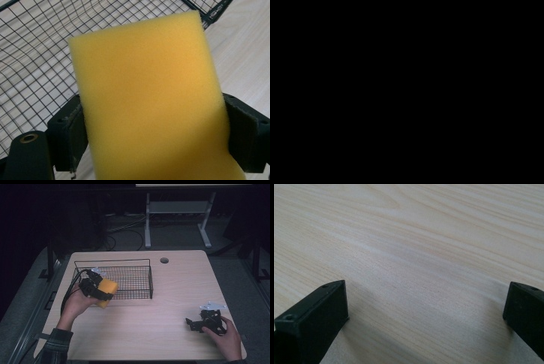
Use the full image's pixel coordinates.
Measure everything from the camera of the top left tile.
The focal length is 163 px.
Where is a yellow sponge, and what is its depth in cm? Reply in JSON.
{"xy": [149, 98], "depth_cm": 7.5}
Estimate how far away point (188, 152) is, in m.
0.075
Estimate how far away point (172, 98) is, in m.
0.076
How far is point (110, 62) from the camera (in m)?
0.075
